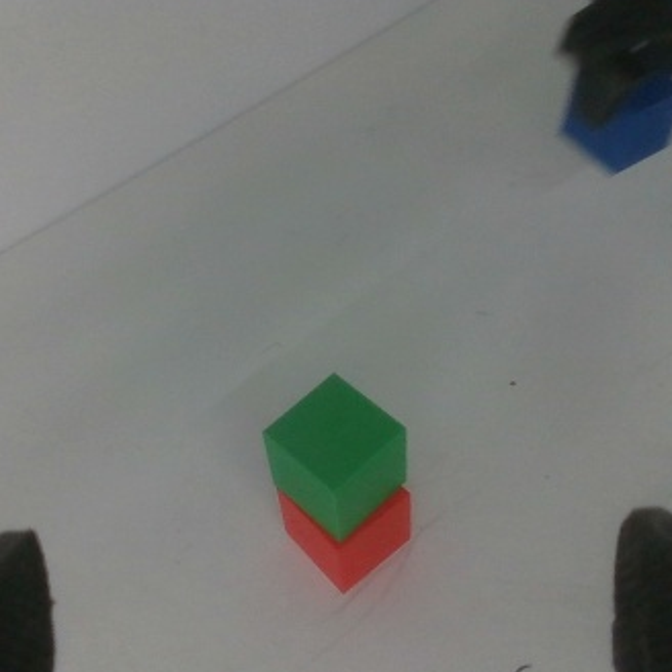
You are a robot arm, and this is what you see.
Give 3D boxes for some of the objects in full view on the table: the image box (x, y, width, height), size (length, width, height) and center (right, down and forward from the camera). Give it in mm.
1. red cube: [279, 488, 131, 104], [67, 33, 47], [6, 114, 505] mm

